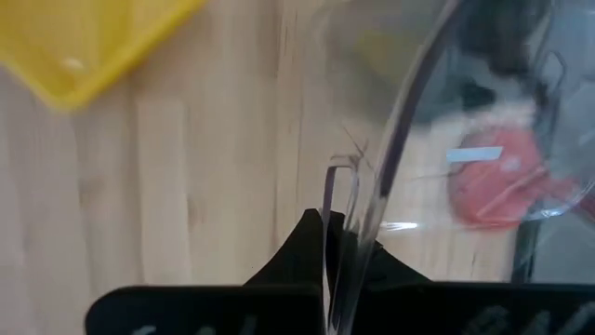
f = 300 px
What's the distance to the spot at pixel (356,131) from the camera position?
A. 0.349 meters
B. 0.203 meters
A
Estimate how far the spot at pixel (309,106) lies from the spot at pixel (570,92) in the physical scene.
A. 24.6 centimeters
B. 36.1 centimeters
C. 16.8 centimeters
B
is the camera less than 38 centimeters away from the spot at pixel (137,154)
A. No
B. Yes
B
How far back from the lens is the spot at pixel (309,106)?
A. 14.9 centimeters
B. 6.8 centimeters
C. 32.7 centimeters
C
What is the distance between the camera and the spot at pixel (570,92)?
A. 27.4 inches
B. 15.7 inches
B
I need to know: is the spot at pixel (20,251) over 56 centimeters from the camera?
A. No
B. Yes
A
